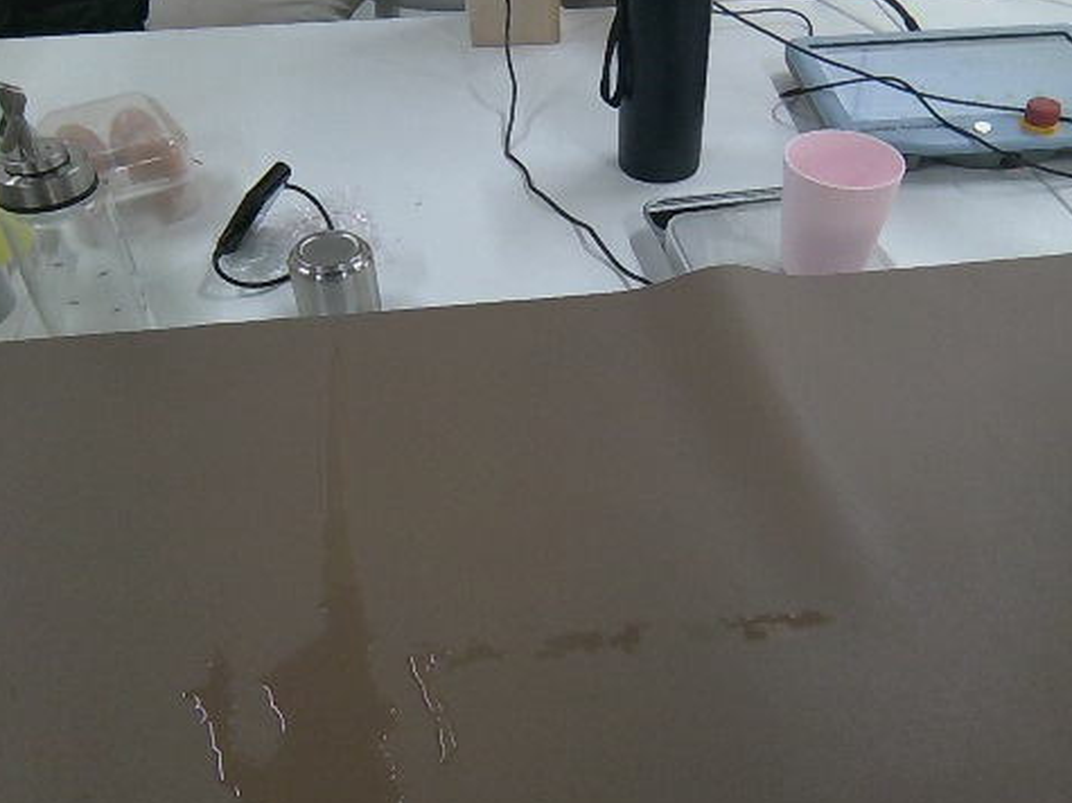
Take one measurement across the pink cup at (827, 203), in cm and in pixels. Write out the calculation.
Physical span ≈ 6.7 cm
Opposite edges: (781, 203), (890, 203)
Apparent span = 890 − 781 = 109 px
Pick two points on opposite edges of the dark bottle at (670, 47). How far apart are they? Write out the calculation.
Physical span ≈ 7.6 cm
Opposite edges: (611, 43), (708, 50)
Apparent span = √((708 − 611)² + (50 − 43)²) = 97 px
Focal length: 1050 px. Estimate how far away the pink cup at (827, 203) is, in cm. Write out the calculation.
Distance = focal length × physical span ÷ apparent span = 1050 × 6.7 ÷ 109 = 64.5 cm
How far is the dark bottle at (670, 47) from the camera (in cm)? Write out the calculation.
Distance = focal length × physical span ÷ apparent span = 1050 × 7.6 ÷ 97 = 82.3 cm
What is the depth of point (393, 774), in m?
0.372
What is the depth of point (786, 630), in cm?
42.0
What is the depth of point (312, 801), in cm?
36.5
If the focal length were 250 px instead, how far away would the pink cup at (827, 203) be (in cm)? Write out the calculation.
Distance = focal length × physical span ÷ apparent span = 250 × 6.7 ÷ 109 = 15.4 cm
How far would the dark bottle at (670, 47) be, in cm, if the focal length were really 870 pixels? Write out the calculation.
Distance = focal length × physical span ÷ apparent span = 870 × 7.6 ÷ 97 = 68.2 cm
